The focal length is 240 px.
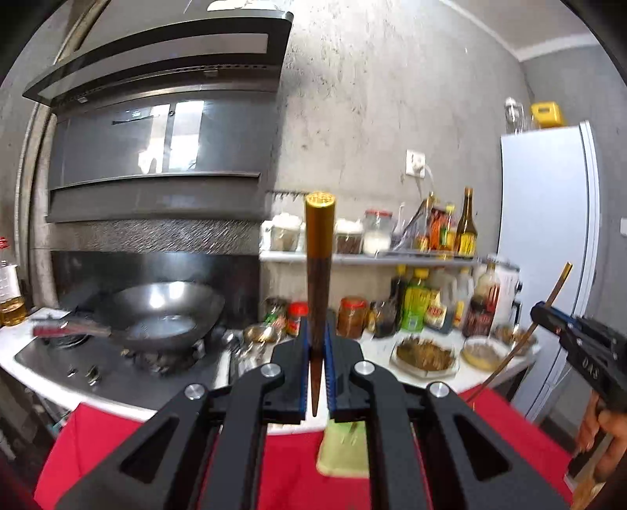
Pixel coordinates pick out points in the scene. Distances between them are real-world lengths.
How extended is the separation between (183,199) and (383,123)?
27.91 inches

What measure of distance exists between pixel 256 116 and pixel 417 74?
27.68 inches

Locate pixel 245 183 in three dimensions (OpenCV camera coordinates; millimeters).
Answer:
(-194, -235, 653)

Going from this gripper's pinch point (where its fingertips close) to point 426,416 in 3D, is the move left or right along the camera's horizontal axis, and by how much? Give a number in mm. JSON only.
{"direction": "right", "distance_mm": 37}

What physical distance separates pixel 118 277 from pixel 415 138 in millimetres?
1185

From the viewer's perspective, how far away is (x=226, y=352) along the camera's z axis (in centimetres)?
62.5

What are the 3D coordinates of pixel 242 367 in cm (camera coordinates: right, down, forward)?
(-18.3, 26.7, 57.2)

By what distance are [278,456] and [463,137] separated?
123.2 cm

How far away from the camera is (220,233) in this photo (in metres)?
0.698

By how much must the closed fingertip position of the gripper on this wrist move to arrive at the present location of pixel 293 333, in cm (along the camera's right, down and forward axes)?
(-6.1, 18.3, 61.1)

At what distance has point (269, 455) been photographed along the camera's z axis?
315mm

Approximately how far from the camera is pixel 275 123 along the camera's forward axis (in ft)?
2.160

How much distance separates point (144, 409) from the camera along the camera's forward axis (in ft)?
1.106

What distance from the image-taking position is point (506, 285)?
719mm

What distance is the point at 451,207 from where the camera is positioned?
28.75 inches

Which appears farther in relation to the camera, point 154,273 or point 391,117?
point 391,117

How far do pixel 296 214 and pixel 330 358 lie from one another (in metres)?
0.677

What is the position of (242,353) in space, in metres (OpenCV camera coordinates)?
(-0.196, 0.249, 0.624)

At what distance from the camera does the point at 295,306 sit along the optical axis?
2.458 feet

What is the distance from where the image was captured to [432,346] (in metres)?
0.662

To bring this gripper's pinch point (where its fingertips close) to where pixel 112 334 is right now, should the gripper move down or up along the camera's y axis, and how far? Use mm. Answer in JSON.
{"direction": "down", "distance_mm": 103}

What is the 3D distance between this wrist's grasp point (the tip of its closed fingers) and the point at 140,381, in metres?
0.545

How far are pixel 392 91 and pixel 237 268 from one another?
847 mm

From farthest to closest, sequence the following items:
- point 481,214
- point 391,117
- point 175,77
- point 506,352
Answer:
point 481,214, point 391,117, point 506,352, point 175,77

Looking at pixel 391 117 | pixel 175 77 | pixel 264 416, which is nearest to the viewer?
pixel 264 416

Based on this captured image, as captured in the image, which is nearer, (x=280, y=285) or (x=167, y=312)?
(x=167, y=312)

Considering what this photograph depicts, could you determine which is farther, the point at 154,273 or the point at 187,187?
the point at 154,273
